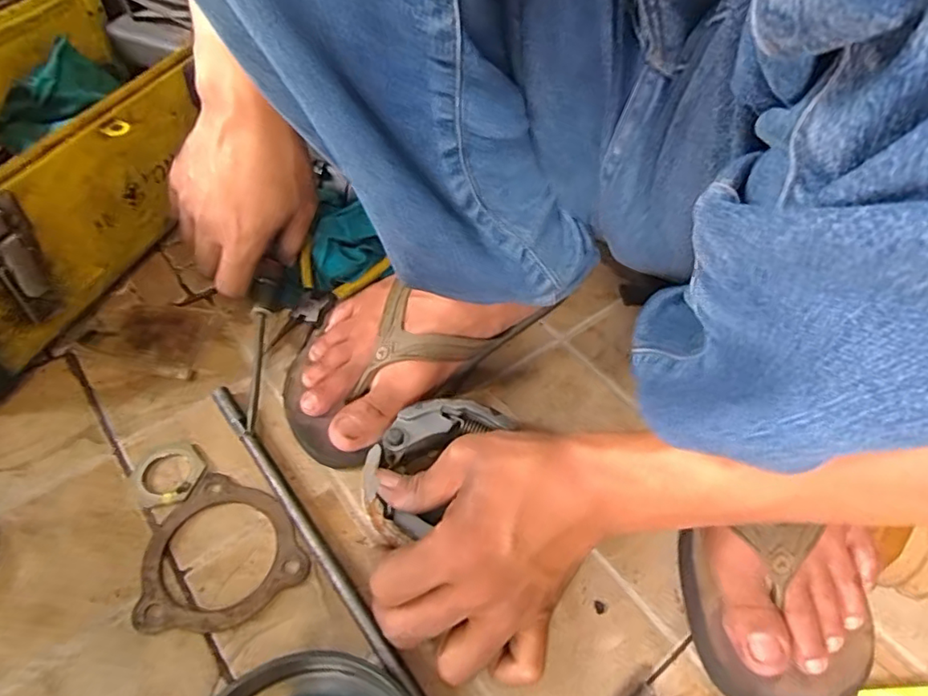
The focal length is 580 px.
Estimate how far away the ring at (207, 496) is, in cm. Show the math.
Opposite edges: (142, 560), (310, 561)
Actual size ~ 9.7 cm
Apparent size = sqrt((310 - 142)**2 + (561 - 560)**2) = 168 px
Distance = focal length * actual size / apparent size = 580 * 9.7 / 168 = 33.5 cm
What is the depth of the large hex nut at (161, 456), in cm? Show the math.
Opposite edges: (133, 488), (207, 463)
Actual size ~ 4.8 cm
Apparent size = sqrt((207 - 133)**2 + (488 - 463)**2) = 78 px
Distance = focal length * actual size / apparent size = 580 * 4.8 / 78 = 35.7 cm
